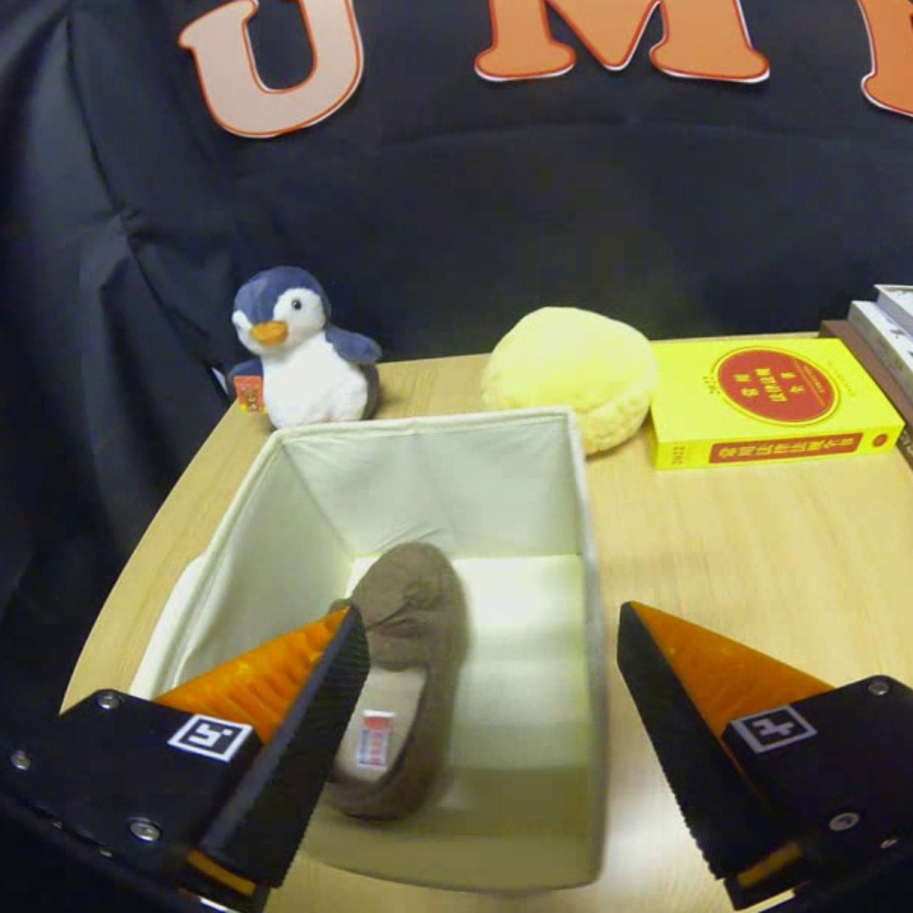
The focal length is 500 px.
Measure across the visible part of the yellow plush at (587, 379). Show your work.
Real size: about 15.2 cm
Endpoints: (499, 340), (649, 407)
Size in the image = sqrt((649 - 499)^2 + (407 - 340)^2) = 164 px
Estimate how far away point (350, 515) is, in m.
0.364
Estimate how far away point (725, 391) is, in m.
0.461
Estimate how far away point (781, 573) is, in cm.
32.2
